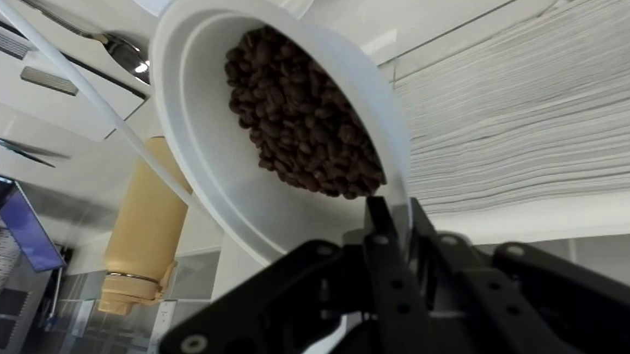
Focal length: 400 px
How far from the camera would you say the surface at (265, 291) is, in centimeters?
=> About 10.1 centimeters.
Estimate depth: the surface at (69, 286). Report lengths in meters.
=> About 1.521 meters.
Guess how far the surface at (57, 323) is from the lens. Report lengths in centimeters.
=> About 149.3 centimeters.
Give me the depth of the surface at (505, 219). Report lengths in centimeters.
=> About 28.0 centimeters.
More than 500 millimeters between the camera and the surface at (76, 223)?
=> Yep.
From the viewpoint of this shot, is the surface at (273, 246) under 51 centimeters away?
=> Yep.
